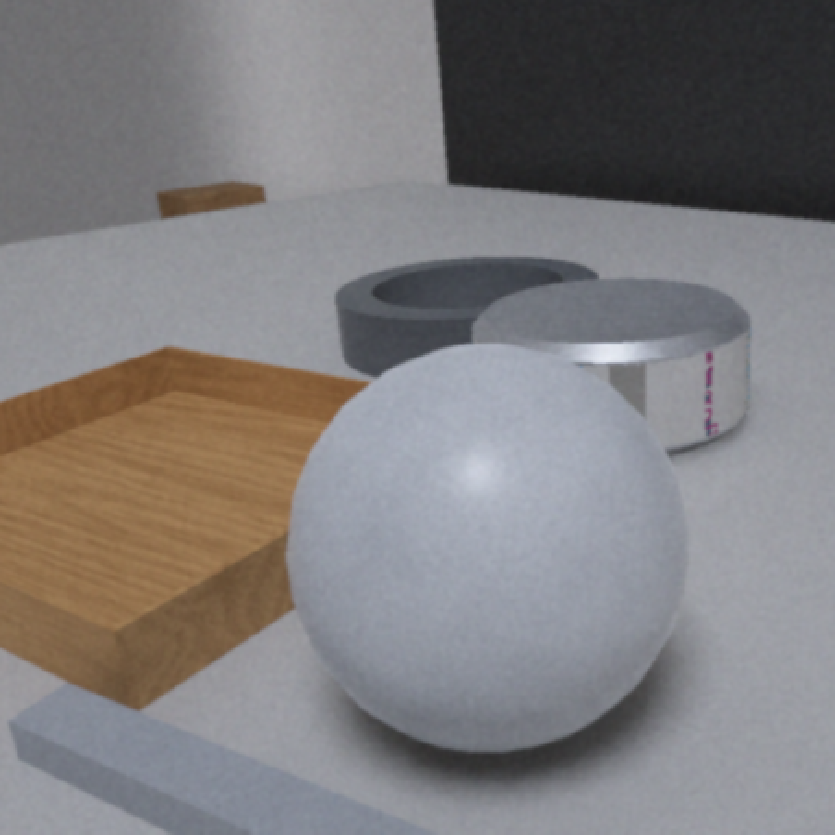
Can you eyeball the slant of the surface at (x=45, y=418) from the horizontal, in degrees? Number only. 90
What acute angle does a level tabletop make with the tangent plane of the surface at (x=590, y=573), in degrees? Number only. 77
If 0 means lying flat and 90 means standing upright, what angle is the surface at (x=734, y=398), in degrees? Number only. 90
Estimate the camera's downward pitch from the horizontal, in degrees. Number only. 20
